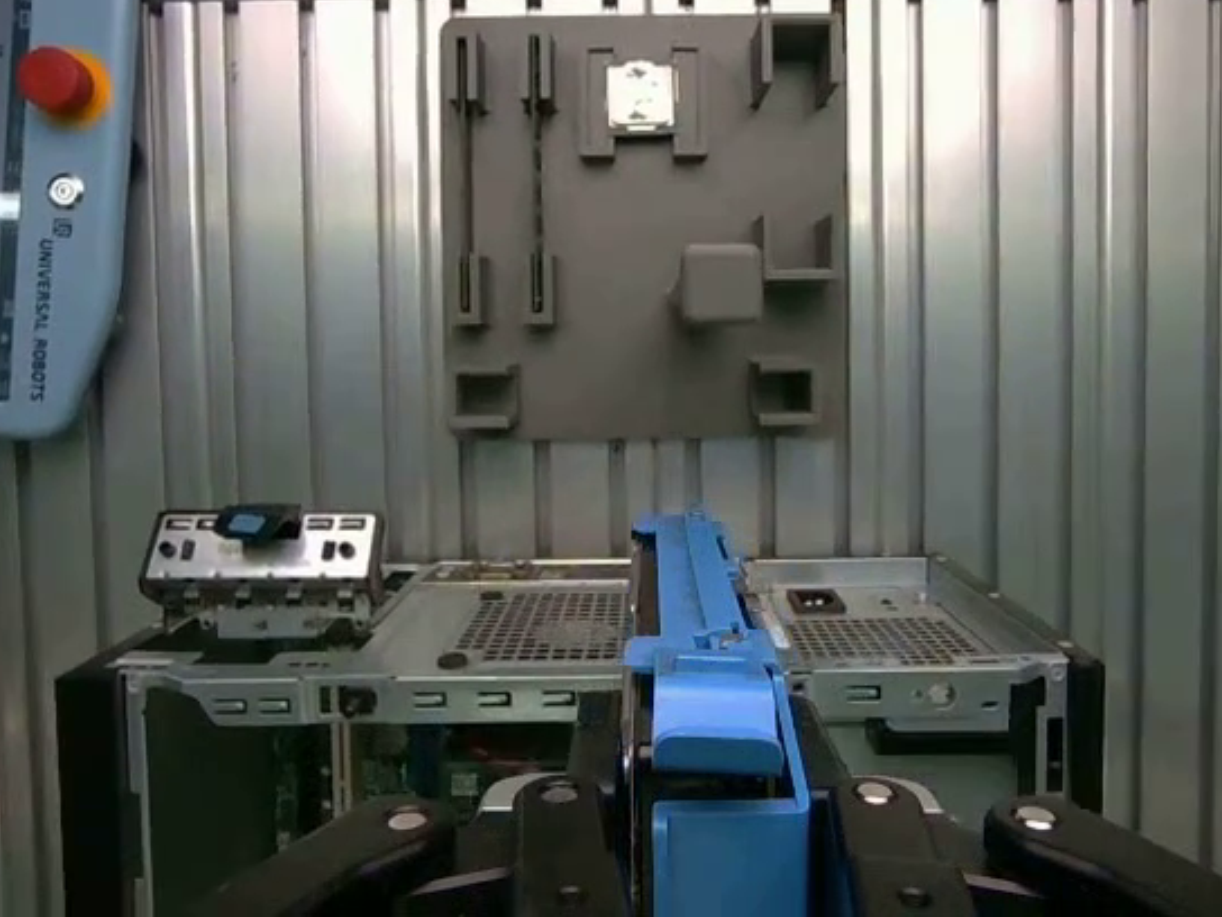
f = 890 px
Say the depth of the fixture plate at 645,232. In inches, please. 18.1in
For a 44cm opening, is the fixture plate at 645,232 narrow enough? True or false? True
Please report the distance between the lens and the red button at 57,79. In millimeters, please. 409mm
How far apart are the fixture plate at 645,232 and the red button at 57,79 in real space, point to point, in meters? 0.286m
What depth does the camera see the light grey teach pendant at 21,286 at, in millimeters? 431mm
